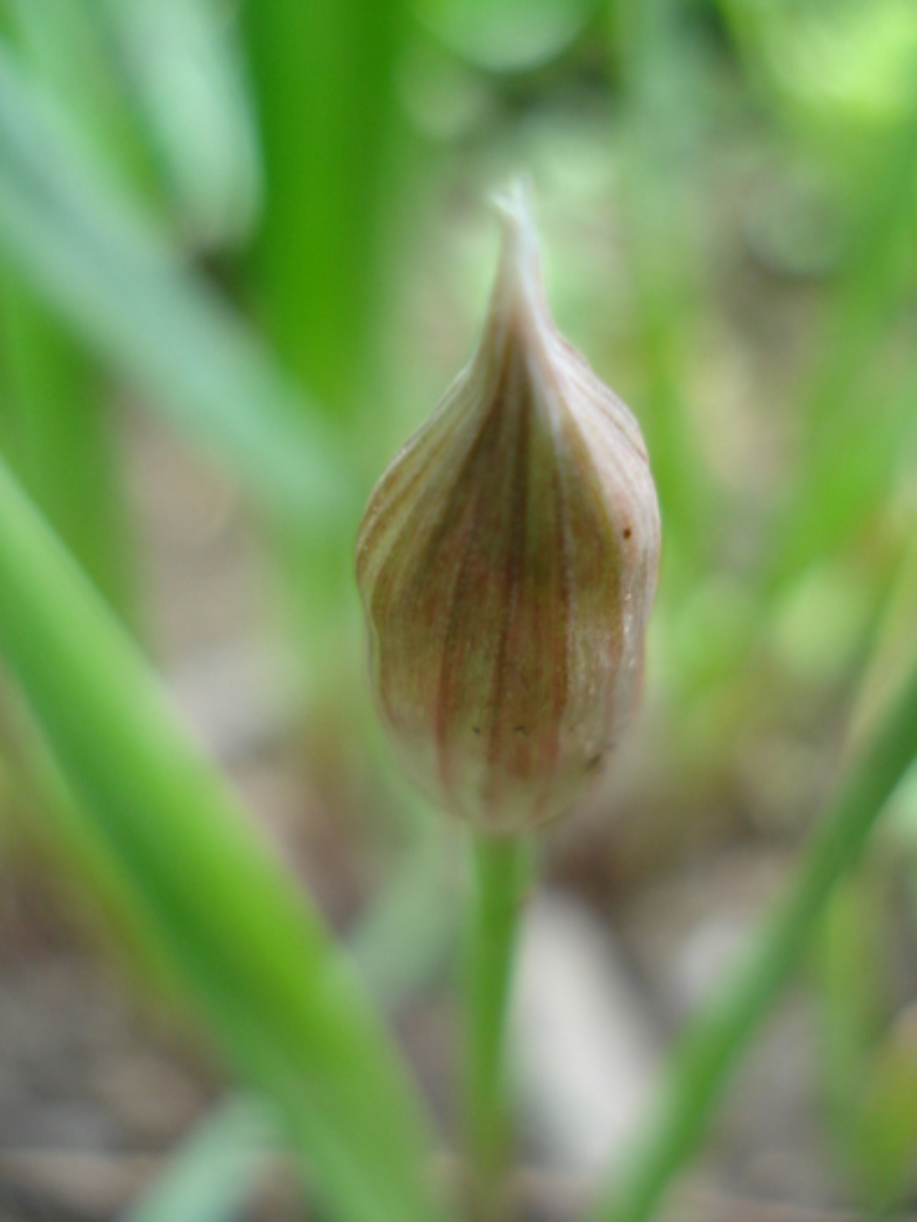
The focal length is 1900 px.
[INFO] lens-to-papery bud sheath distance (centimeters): 5.9
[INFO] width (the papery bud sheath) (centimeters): 0.9
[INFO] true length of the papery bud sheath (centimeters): 2.0
